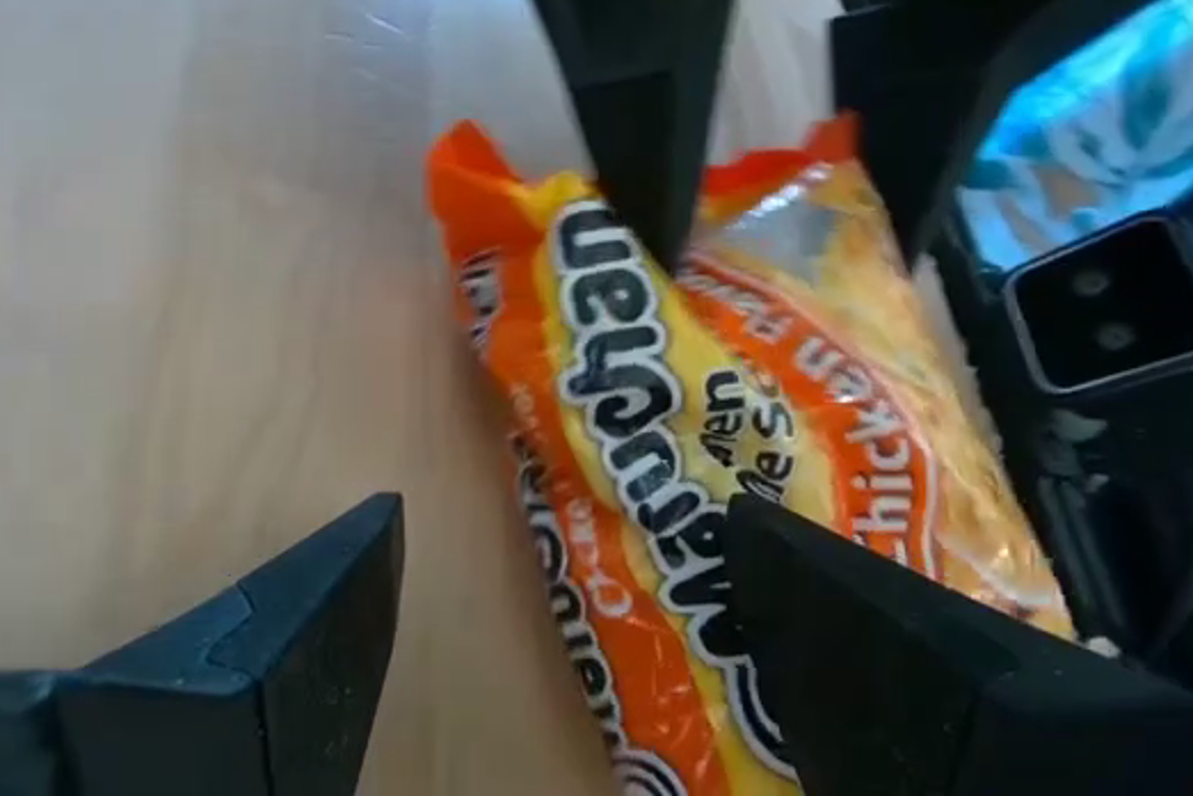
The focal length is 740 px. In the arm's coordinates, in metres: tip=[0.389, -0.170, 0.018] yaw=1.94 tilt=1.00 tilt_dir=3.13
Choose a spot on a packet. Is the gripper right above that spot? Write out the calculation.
Packet: at (716, 476)
Going straight down, the gripper lands at: (490, 561)
Gap right in the picture ≈ 0.024 m
Gap up in the picture ≈ 0.009 m
Picture right, in the arm's axes = (cos(yaw), sin(yaw)) = (cos(1.94), sin(1.94)) = (-0.361, 0.933)
Picture up, in the arm's axes = (-sin(yaw), cos(yaw)) = (-0.933, -0.361)
Move = gap right × picture right + gap up × picture up = 0.024 × (-0.361, 0.933) + 0.009 × (-0.933, -0.361) = (-0.017, 0.019) m
New position = tip + move = (0.389, -0.170) + (-0.017, 0.019) = (0.372, -0.151) m
Length of the move = √((-0.017)² + 0.019²) = 0.025 m
Lined up (within 0.02 m)? 0.025 ≥ 0.02, so no
